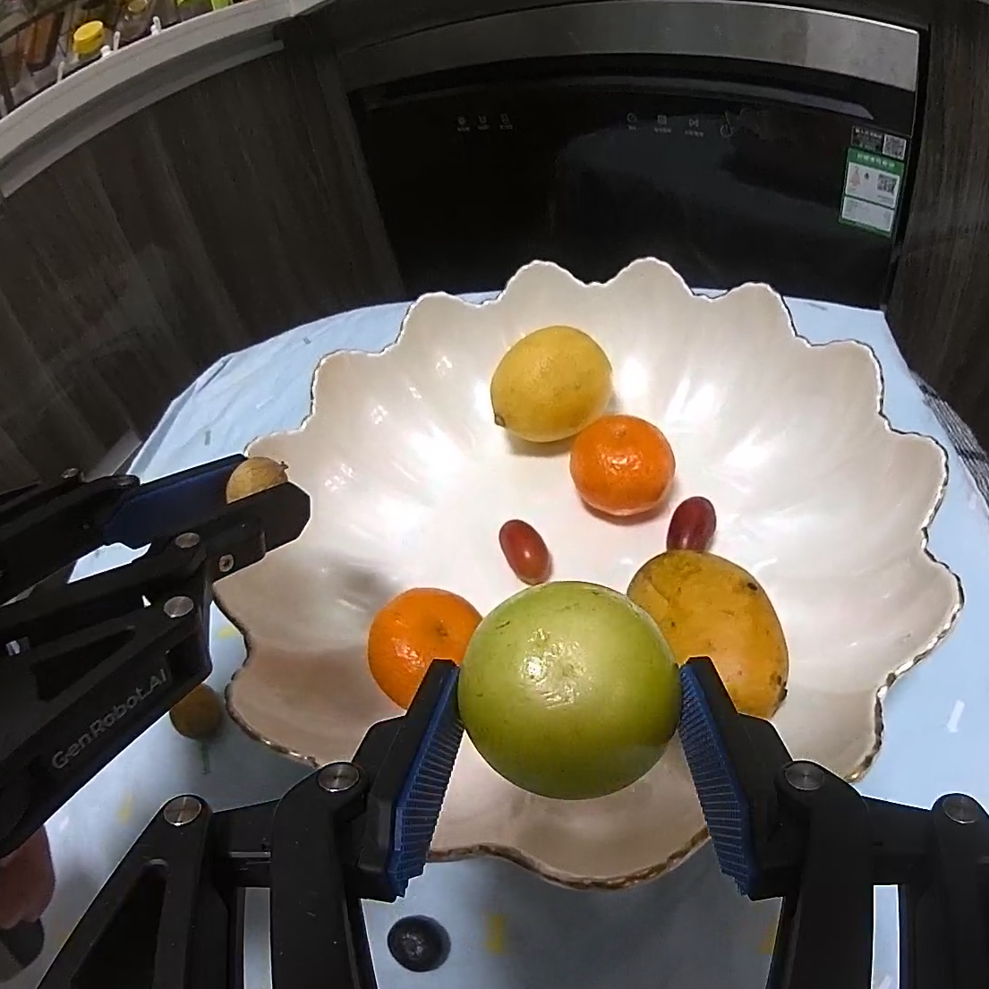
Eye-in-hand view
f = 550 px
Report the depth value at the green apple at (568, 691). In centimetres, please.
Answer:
Roughly 9.3 centimetres.
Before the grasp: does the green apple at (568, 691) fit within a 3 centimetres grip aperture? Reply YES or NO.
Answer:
NO
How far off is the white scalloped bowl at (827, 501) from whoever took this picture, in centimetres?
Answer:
21.5 centimetres from the camera.
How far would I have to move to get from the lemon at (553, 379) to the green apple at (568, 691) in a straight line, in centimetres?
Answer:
17.5 centimetres or so.
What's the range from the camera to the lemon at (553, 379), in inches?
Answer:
Estimated at 9.5 inches.
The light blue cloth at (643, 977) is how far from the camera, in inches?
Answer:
Roughly 5.4 inches from the viewpoint.
